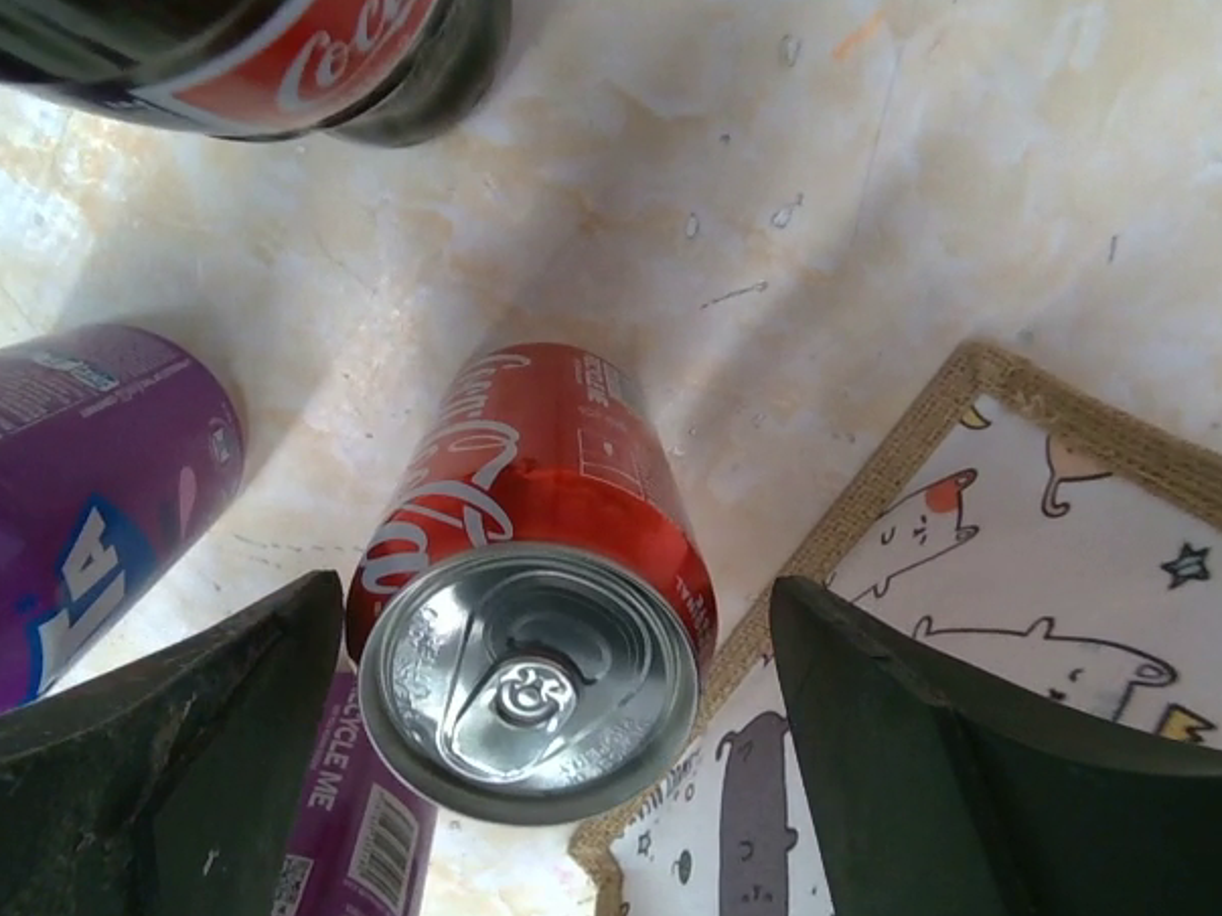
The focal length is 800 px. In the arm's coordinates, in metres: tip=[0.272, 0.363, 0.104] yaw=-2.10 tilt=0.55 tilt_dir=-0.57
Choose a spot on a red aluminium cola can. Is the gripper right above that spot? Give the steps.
Red aluminium cola can: pixel (527, 566)
Going straight down, the gripper lands at: (557, 578)
Gap right in the picture ≈ -0.005 m
Gap up in the picture ≈ 0.014 m
Picture right, in the arm's axes = (cos(yaw), sin(yaw)) = (cos(-2.10), sin(-2.10)) = (-0.505, -0.863)
Picture up, in the arm's axes = (-sin(yaw), cos(yaw)) = (0.863, -0.505)
Move = gap right · picture right + gap up · picture up = -0.005 · (-0.505, -0.863) + 0.014 · (0.863, -0.505) = (0.015, -0.003) m
New position = tip + move = (0.272, 0.363) + (0.015, -0.003) = (0.287, 0.360) m
Length of the move = √(0.015² + (-0.003)²) = 0.015 m
Lined up (within 0.02 m)? 0.015 < 0.02, so yes
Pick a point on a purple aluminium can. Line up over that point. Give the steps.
Purple aluminium can: pixel (71, 487)
Going straight down, the gripper lands at: (557, 578)
Gap right in the picture ≈ -0.092 m
Gap up in the picture ≈ 0.016 m
Picture right, in the arm's axes = (cos(yaw), sin(yaw)) = (cos(-2.10), sin(-2.10)) = (-0.505, -0.863)
Picture up, in the arm's axes = (-sin(yaw), cos(yaw)) = (0.863, -0.505)
Move = gap right · picture right + gap up · picture up = -0.092 · (-0.505, -0.863) + 0.016 · (0.863, -0.505) = (0.060, 0.071) m
New position = tip + move = (0.272, 0.363) + (0.060, 0.071) = (0.332, 0.434) m
Length of the move = √(0.060² + 0.071²) = 0.093 m
Already lined up (within 0.02 m)? 0.093 ≥ 0.02, so no
